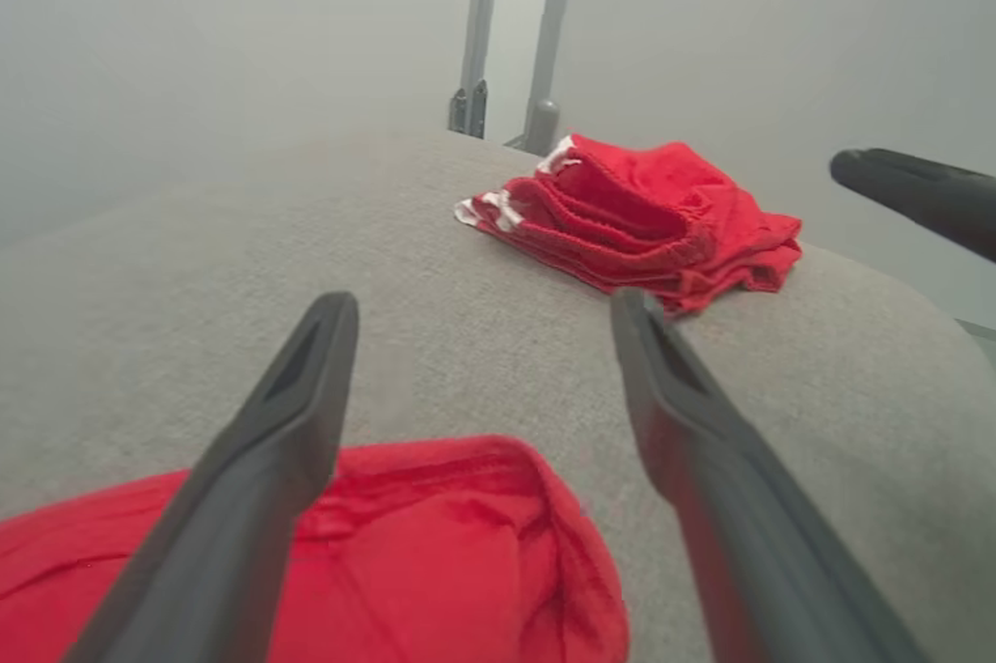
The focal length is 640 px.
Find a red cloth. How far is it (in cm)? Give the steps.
Position in the image: (632, 219)
Endpoints: (538, 168), (782, 282)
Span in pixels = √((782 − 538)² + (282 − 168)²) = 269 px
Physical span ≈ 15.4 cm
Depth = focal length × physical span ÷ span in pixels = 640 × 15.4 ÷ 269 = 36.6 cm
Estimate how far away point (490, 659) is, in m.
0.14
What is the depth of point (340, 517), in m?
0.19
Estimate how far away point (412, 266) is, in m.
0.33
